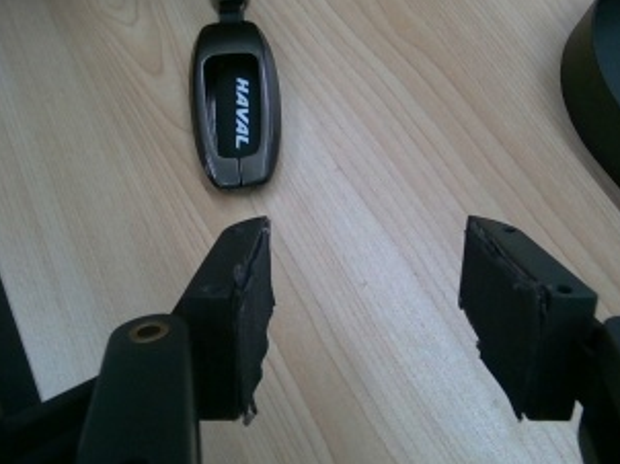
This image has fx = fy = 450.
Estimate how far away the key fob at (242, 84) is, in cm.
20.7
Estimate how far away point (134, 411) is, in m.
0.051
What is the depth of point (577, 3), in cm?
25.3
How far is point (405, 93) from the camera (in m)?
0.228
